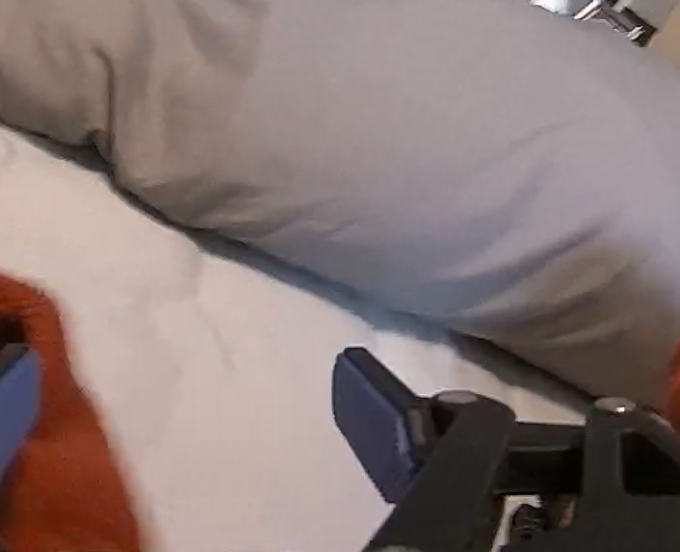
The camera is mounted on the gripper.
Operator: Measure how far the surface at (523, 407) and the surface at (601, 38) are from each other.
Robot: 10.9 in
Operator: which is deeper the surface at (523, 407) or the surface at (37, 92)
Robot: the surface at (523, 407)
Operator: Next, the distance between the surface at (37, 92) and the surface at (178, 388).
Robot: 7.0 in
